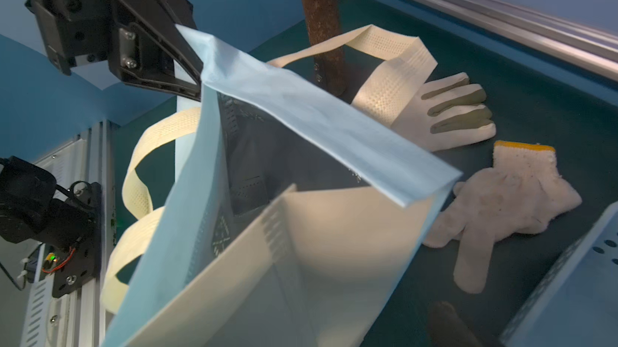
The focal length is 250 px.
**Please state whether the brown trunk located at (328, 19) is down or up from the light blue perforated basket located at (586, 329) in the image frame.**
Up

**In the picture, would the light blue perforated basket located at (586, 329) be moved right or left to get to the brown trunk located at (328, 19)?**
Left

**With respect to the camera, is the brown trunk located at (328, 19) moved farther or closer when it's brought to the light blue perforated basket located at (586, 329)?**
Closer

